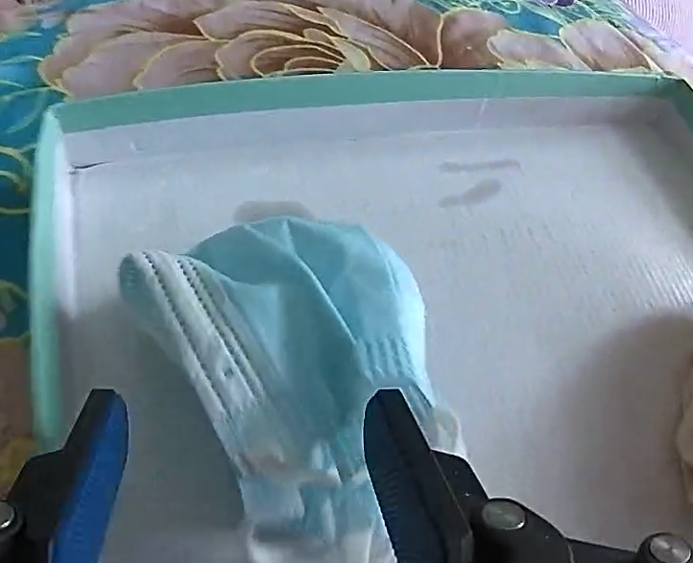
Can the camera see the mask right now? Answer yes or no.
yes

Give the 3D distance separating the spot at pixel x=513, y=381 and the spot at pixel x=666, y=513. Round it.
7 centimetres

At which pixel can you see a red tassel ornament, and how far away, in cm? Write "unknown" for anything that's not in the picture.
unknown

